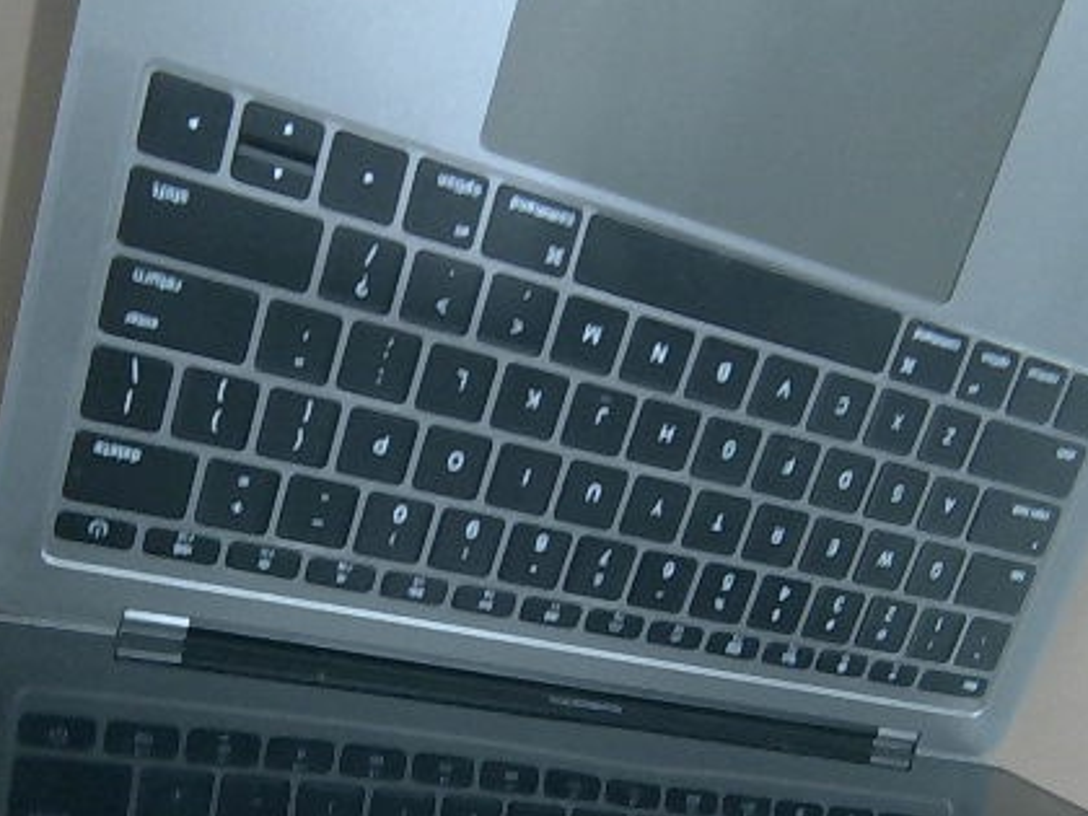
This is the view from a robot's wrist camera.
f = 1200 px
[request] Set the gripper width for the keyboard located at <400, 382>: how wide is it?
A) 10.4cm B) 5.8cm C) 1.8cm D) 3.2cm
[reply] A)
